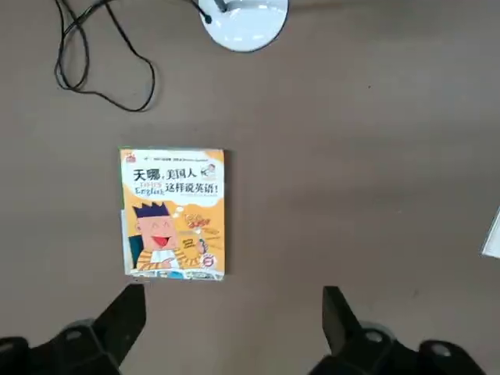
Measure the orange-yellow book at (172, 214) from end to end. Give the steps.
Real size ~ 23.5 cm
Edges: (172, 150), (172, 278)
Size in the image = 278 - 150 = 128 px
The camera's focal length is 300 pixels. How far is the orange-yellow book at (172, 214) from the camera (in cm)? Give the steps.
Distance = focal length * real size / size in the image = 300 * 23.5 / 128 = 55.1 cm
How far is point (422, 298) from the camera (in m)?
0.587
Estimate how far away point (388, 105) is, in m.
0.508
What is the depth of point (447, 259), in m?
0.568
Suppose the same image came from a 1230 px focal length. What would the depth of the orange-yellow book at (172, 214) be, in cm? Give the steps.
Distance = focal length * real size / size in the image = 1230 * 23.5 / 128 = 225.8 cm
